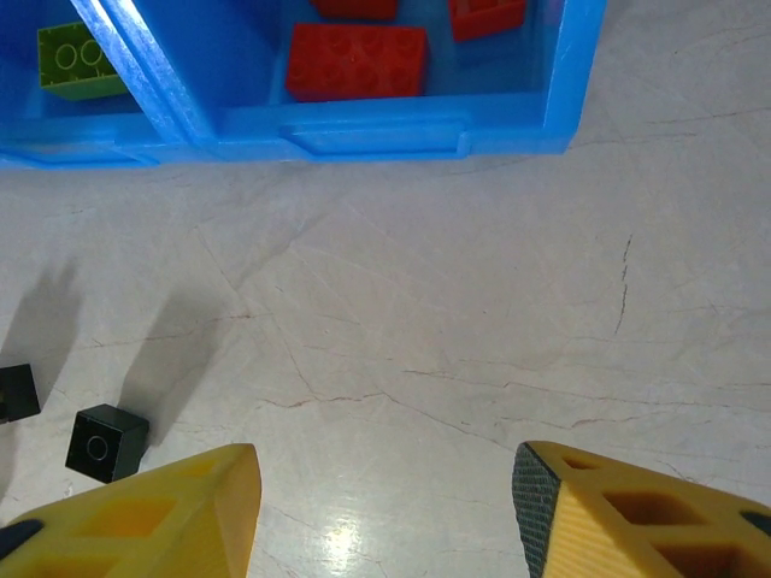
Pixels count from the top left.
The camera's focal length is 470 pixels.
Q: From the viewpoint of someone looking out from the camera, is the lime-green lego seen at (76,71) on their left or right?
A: Left.
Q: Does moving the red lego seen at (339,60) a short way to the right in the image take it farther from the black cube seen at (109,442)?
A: Yes.
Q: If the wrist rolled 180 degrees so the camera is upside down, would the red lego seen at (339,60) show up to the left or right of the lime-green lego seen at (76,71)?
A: Left.
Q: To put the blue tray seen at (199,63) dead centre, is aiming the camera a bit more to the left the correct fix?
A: Yes.
